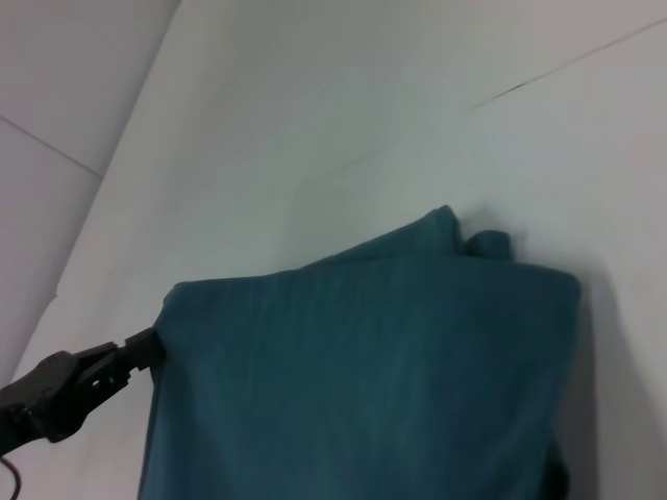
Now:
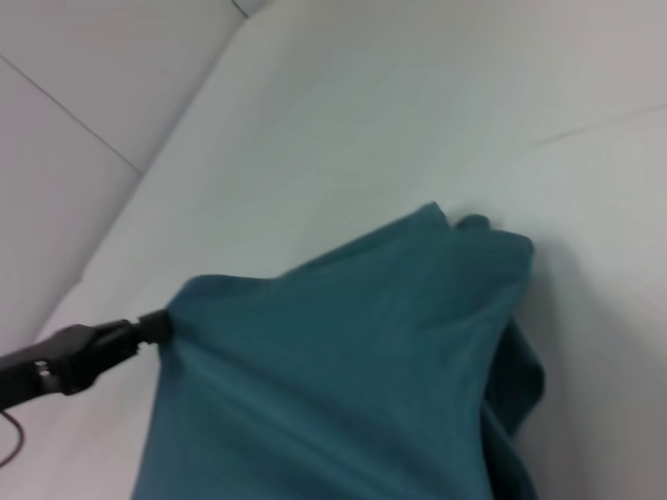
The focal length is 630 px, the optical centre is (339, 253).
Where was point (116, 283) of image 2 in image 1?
[91, 295]
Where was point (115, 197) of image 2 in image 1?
[77, 205]
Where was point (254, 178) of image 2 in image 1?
[213, 167]
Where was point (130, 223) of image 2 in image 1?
[97, 230]
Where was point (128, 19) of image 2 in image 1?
[59, 18]
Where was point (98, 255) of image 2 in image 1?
[69, 267]
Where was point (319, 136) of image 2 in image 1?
[272, 115]
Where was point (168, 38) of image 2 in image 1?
[104, 31]
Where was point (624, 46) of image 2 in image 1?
out of view
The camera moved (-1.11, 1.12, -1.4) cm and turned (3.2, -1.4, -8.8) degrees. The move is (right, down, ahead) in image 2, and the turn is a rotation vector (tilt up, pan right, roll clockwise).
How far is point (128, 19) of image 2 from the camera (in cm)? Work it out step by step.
In image 1: (59, 18)
Lens distortion: small
Corrected for the turn = (59, 18) rotated by (-3.2, 1.4, 8.8) degrees = (118, 22)
Shift in x = 118 - 128 = -10 px
Pixels from centre = 118 - 339 = -221 px
Depth = (focal length · move right - pixels from centre · move ahead) / shift = (630 · (-1.11) - (-221) · (-1.4)) / (-10) = (-699.3 - 309.4) / (-10) = -1008.7 / (-10) = 100.9 cm
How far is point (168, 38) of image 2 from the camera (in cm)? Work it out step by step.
In image 1: (104, 31)
Lens distortion: small
Corrected for the turn = (104, 31) rotated by (-3.2, 1.4, 8.8) degrees = (159, 40)
Shift in x = 159 - 168 = -9 px, too small to triangulate
Estimated depth ≈ 106.8 cm
